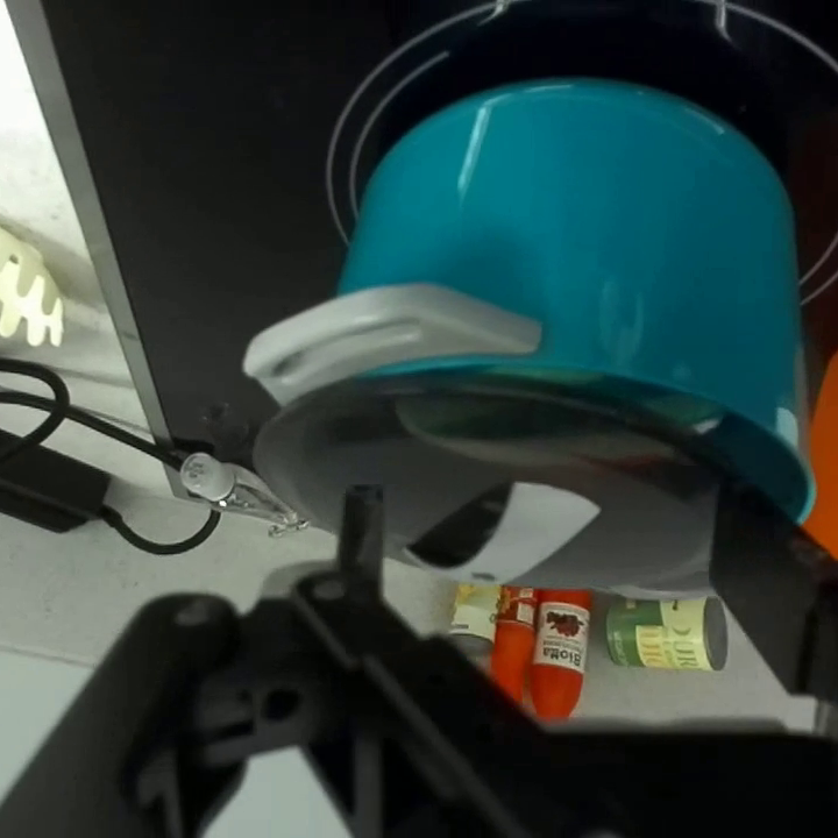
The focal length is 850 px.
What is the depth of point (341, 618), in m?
0.11
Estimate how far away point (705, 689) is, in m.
0.56
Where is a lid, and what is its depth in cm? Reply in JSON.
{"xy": [535, 475], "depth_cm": 16.7}
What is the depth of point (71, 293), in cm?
32.1
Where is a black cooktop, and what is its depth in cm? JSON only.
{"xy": [193, 89], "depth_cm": 21.3}
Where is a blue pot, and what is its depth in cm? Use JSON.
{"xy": [572, 201], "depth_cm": 16.1}
